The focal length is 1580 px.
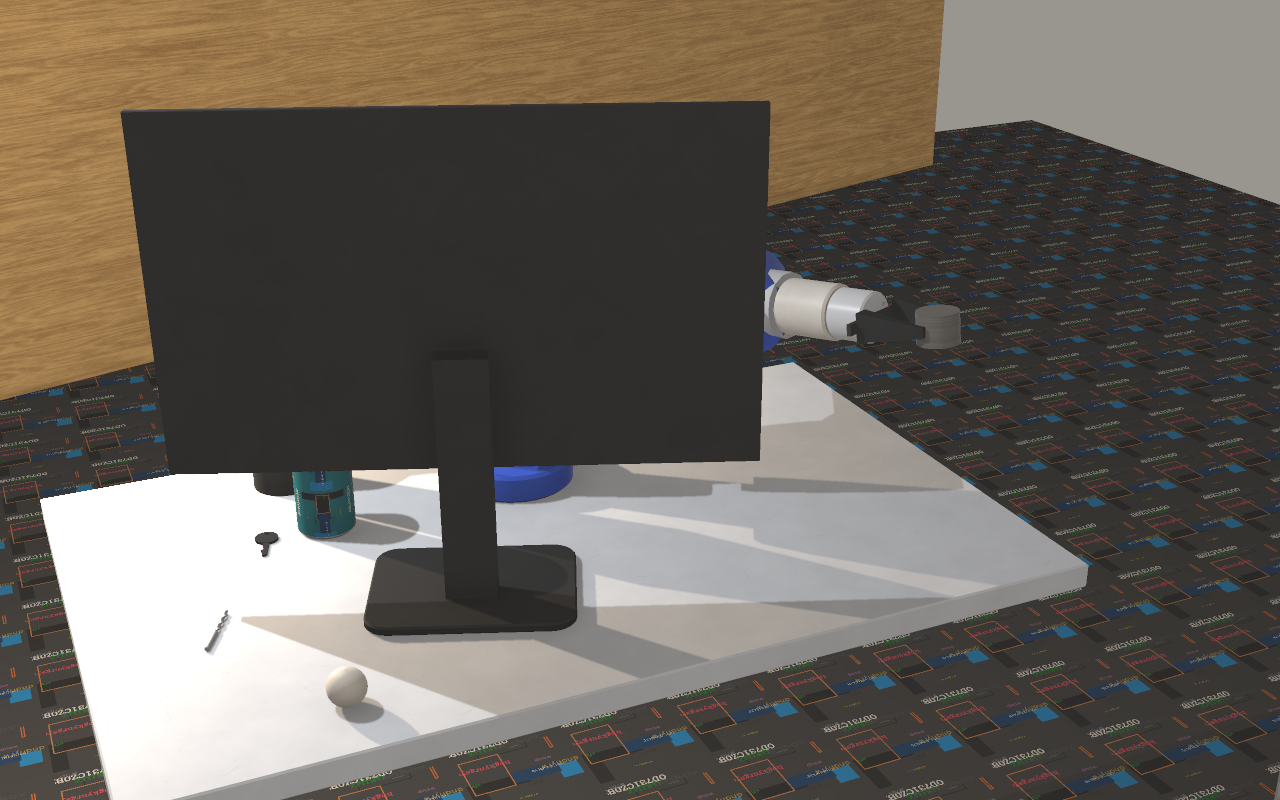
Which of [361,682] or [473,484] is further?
[473,484]

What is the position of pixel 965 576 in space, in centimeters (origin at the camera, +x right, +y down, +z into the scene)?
(35.4, 19.2, 171.2)

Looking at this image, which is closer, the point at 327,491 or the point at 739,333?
the point at 739,333

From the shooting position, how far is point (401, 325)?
1.556m

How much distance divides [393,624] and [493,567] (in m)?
0.118

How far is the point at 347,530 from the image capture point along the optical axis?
1.800 metres

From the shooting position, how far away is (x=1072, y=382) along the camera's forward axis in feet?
15.179

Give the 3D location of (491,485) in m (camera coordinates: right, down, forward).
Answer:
(-0.151, 0.087, 1.602)

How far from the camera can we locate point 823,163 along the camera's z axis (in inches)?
252.94

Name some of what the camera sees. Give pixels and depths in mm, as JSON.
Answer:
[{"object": "monitor", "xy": [455, 309], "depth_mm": 1552}, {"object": "cylinder", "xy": [939, 326], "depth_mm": 1797}]

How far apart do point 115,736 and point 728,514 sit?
730 mm

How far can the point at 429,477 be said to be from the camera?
1939mm

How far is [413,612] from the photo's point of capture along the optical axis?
5.340 feet

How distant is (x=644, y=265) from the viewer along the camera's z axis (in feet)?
5.065

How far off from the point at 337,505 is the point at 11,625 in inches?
76.89

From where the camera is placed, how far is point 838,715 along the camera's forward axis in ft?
10.137

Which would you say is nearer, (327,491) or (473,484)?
(473,484)

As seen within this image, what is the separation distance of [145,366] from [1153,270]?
3417 millimetres
